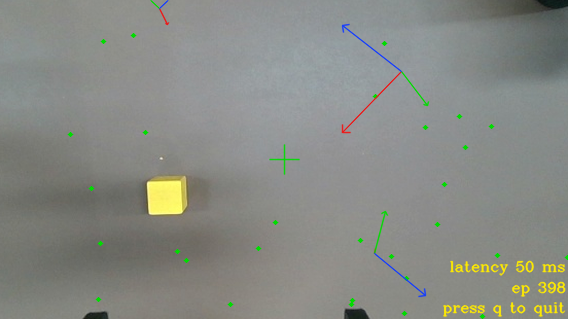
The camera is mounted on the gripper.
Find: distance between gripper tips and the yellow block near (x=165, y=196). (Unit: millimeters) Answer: It measures 416 millimetres.
